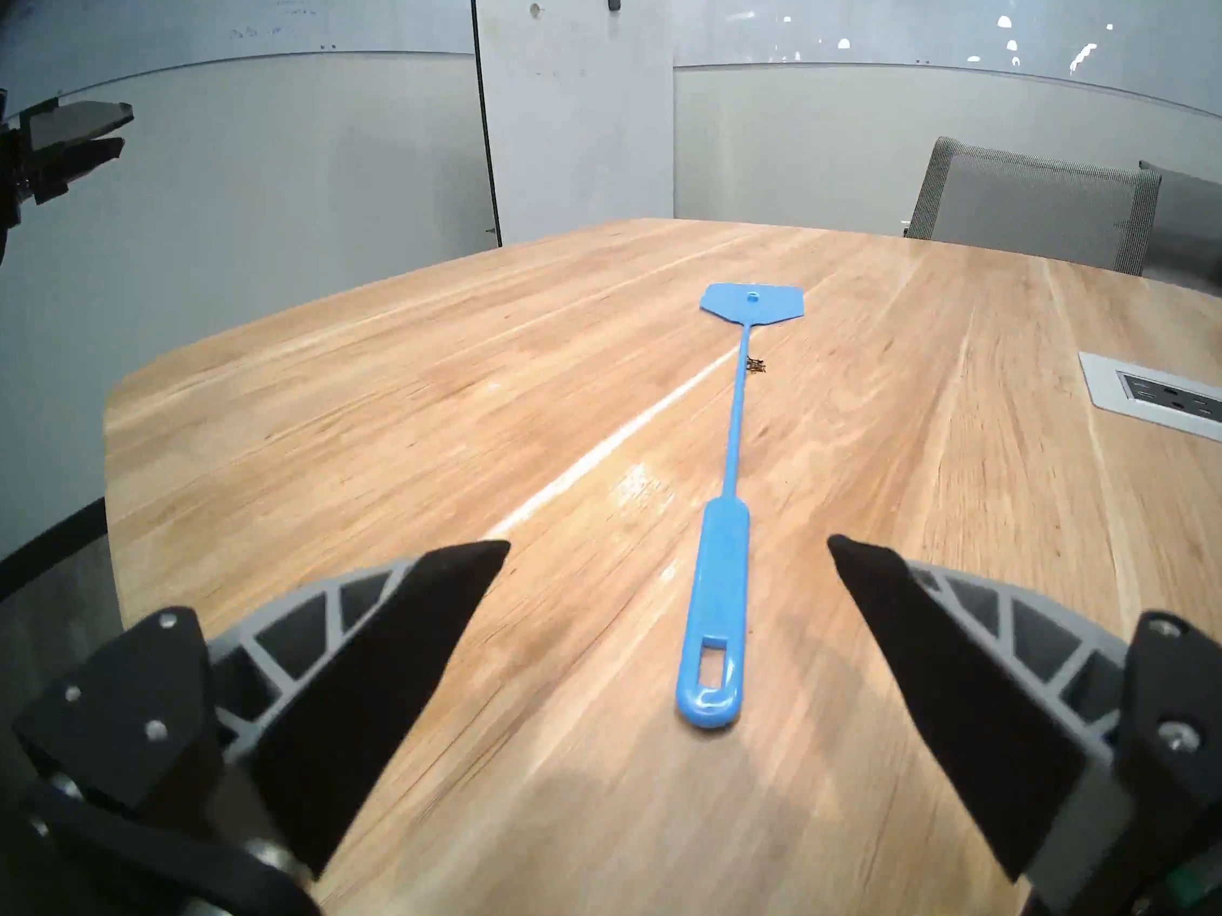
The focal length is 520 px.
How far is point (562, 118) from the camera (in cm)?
210.9
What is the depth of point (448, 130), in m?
2.006
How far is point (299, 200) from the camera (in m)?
1.607
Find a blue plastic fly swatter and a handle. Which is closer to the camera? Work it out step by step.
Blue plastic fly swatter: at (752, 305), depth ≈ 52.8 cm
Handle: at (723, 550), depth ≈ 22.6 cm
Compare the depths: 22.6 < 52.8
Answer: handle
